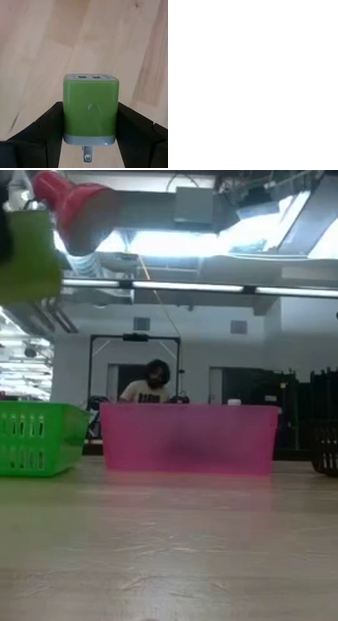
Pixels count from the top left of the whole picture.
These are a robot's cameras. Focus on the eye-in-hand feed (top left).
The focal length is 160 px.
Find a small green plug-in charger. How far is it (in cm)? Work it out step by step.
Location: (89, 109)
Edge pixels: (64, 118), (116, 118)
Span in the image = 116 - 64 = 52 px
Real span ≈ 2.9 cm
Depth = focal length * real span / span in the image = 160 * 2.9 / 52 = 8.9 cm
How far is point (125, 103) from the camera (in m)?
0.212
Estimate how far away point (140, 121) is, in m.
0.074
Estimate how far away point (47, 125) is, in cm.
7.0
